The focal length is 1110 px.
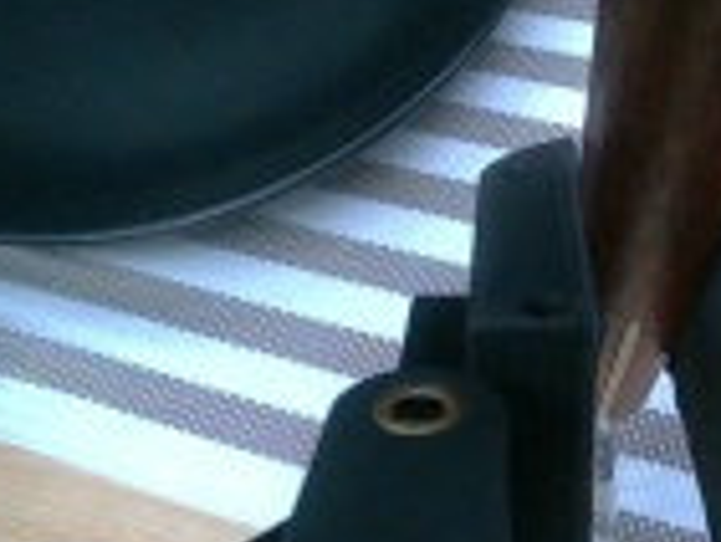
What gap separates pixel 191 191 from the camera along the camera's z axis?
26.3cm

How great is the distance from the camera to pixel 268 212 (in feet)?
0.931

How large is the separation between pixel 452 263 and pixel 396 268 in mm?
14

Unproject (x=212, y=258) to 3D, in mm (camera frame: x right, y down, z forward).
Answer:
(-35, -4, 281)

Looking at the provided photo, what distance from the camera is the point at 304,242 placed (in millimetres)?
277

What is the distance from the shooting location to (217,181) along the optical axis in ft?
0.858

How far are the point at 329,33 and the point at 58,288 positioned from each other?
0.309 feet

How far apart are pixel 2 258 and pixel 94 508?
76 millimetres

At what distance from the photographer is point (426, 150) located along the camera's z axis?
0.281 metres

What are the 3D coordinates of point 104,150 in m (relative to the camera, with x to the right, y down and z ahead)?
(-0.063, -0.031, 0.290)

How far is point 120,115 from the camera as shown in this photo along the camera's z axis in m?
0.297

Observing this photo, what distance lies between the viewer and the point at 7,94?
1.017ft

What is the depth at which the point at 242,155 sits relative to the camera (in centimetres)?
27.2

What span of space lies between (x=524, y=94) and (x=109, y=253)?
11.2cm

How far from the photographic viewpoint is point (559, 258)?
0.086 metres

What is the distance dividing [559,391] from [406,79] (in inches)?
7.59

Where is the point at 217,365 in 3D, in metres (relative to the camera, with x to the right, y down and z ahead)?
(-0.032, 0.021, 0.266)
